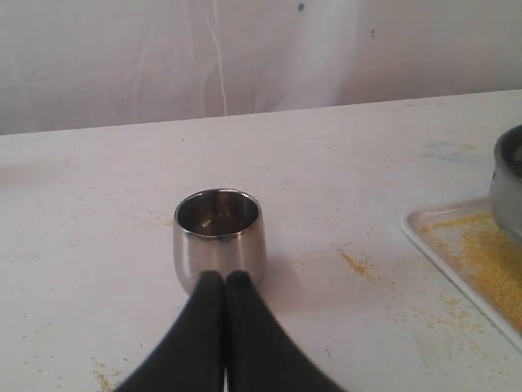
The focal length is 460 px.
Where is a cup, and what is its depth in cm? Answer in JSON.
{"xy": [217, 222], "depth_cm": 38.6}
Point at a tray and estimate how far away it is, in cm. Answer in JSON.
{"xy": [458, 235], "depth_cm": 43.0}
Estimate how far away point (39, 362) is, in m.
0.328
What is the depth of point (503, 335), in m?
0.329
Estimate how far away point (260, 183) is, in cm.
53.8
